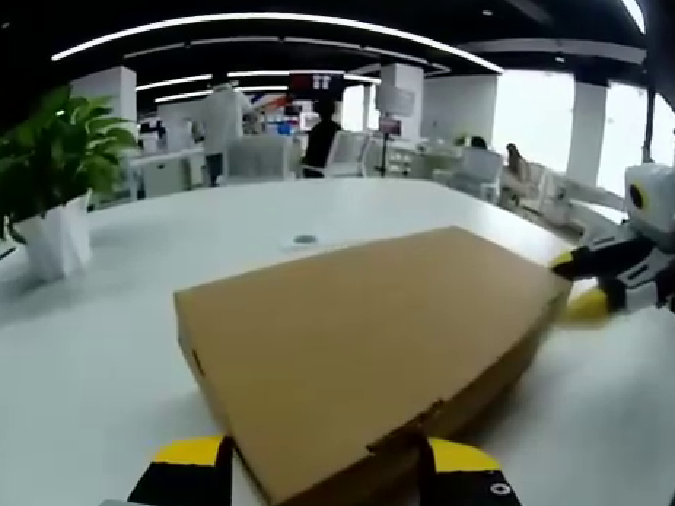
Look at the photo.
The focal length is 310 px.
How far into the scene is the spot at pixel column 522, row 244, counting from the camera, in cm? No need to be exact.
61 cm
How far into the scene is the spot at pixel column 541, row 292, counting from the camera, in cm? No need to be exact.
20 cm
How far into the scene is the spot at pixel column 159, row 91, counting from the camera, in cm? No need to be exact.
518 cm
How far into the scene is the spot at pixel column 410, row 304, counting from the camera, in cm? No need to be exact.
17 cm
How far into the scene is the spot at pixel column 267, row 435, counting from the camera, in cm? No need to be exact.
9 cm
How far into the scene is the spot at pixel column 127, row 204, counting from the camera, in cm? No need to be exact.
84 cm
